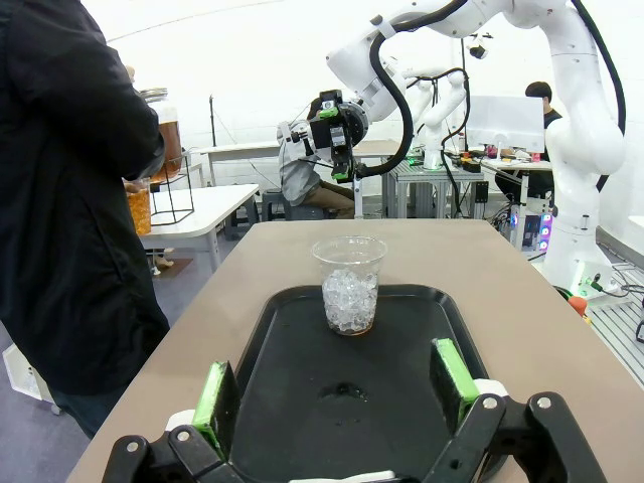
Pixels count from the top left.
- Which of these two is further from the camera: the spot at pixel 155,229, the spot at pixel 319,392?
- The spot at pixel 155,229
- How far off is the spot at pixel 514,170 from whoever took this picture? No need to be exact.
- 2376 mm
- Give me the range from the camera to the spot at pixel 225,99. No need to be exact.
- 3824 mm
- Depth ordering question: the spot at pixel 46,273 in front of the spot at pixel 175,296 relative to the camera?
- Yes
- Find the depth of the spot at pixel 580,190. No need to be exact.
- 631 mm
